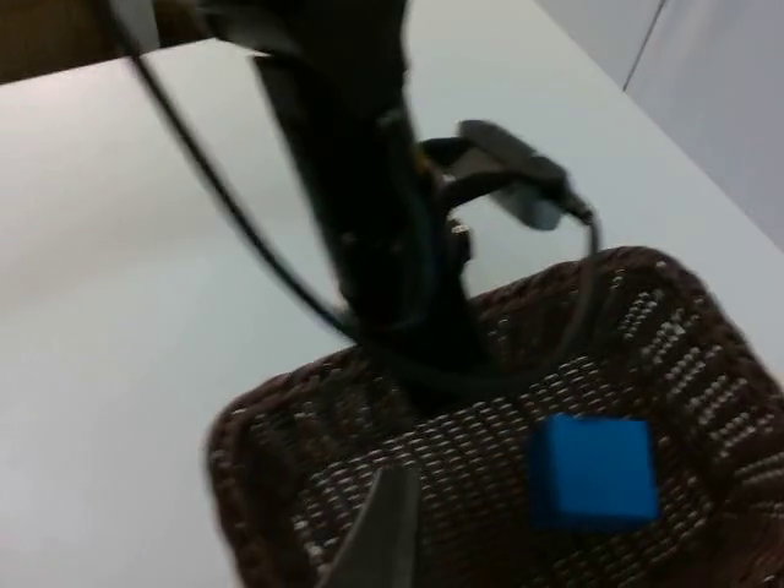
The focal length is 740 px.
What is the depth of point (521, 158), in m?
0.37
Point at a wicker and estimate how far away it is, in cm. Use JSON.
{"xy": [298, 447], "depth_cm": 44.8}
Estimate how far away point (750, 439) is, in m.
0.49
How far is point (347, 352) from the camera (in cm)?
41.7
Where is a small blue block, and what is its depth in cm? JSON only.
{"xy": [592, 483], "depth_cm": 43.0}
